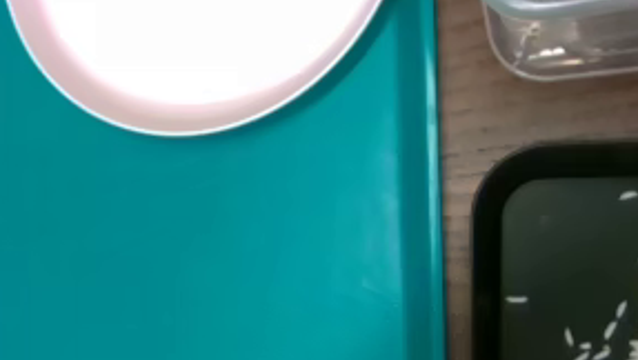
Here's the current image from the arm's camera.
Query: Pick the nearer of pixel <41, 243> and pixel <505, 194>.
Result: pixel <505, 194>
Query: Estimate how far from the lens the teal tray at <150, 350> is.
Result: The camera is 32.5 centimeters from the teal tray at <150, 350>.
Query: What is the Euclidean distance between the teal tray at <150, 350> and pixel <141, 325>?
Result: Best guess: 1.2 centimeters.
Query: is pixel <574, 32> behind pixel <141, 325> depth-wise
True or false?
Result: false
